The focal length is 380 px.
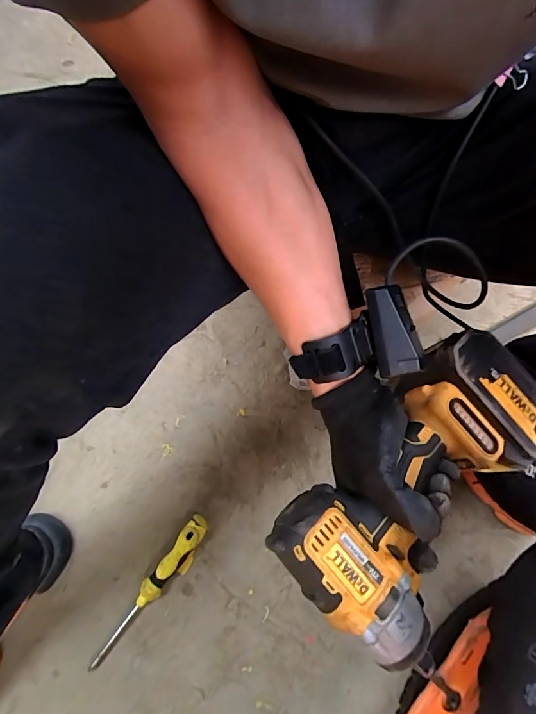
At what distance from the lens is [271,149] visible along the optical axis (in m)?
0.26

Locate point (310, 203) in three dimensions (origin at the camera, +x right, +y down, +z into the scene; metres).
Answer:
(0.031, -0.113, 0.277)

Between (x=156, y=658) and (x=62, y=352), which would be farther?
(x=156, y=658)

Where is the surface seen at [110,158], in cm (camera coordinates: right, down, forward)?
(-8.9, -11.2, 21.3)

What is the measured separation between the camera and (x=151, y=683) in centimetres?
44.9

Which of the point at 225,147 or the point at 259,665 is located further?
the point at 259,665

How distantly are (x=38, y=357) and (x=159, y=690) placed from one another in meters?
0.48

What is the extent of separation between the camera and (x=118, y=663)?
0.46m

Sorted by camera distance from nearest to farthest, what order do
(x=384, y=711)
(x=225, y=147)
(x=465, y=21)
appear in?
(x=465, y=21) → (x=225, y=147) → (x=384, y=711)

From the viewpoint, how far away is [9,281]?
160 mm

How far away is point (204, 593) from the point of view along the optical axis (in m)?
0.49

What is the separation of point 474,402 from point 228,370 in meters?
0.38

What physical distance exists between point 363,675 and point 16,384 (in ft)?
1.72

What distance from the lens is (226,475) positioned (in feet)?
1.78

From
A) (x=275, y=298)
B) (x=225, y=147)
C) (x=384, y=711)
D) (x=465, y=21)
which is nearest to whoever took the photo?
(x=465, y=21)

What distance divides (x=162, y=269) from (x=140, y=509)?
404mm

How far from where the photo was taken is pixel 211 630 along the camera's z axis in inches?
18.51

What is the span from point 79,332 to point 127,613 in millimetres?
451

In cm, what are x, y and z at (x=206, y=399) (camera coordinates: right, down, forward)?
(-9.7, 6.7, 59.1)

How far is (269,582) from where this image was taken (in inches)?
19.26

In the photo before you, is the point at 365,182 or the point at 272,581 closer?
the point at 365,182

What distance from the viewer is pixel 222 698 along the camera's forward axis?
1.469ft

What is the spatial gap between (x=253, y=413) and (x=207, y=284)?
328 mm
